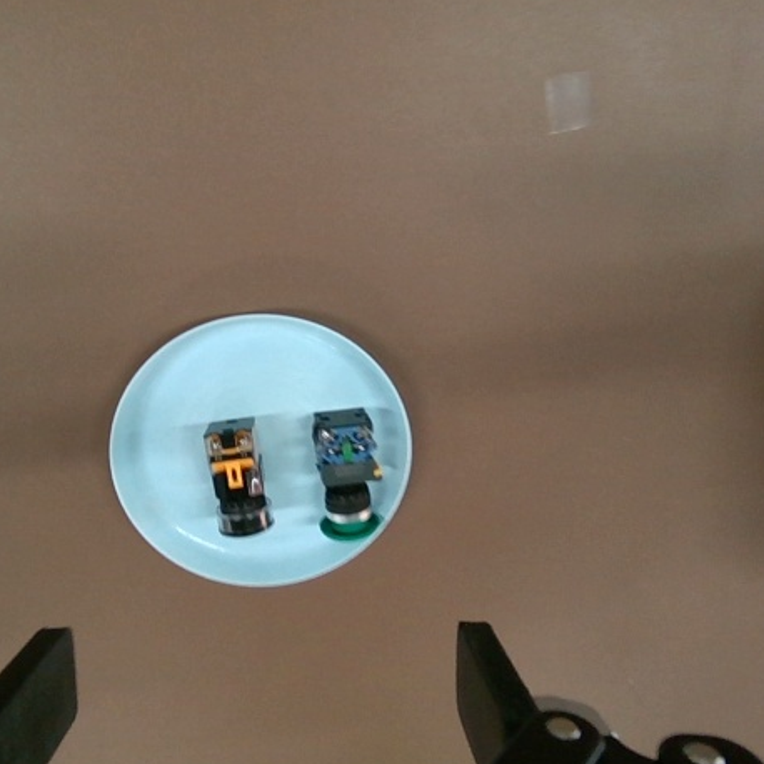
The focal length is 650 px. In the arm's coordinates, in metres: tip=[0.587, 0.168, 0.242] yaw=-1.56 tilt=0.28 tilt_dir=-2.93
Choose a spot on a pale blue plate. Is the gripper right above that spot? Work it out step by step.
Pale blue plate: pixel (277, 369)
Going straight down, the gripper lands at: (268, 350)
Offset right in the picture ≈ 0.005 m
Offset up in the picture ≈ -0.012 m
Picture right, in the arm's axes = (cos(yaw), sin(yaw)) = (cos(-1.56), sin(-1.56)) = (0.011, -1.000)
Picture up, in the arm's axes = (-sin(yaw), cos(yaw)) = (1.000, 0.011)
Move = offset right × picture right + offset up × picture up = 0.005 × (0.011, -1.000) + (-0.012) × (1.000, 0.011) = (-0.012, -0.005) m
Target = tip + move = (0.587, 0.168) + (-0.012, -0.005) = (0.575, 0.163) m
Distance to move = √((-0.012)² + (-0.005)²) = 0.013 m
Lined up (within 0.02 m)? 0.013 < 0.02, so yes
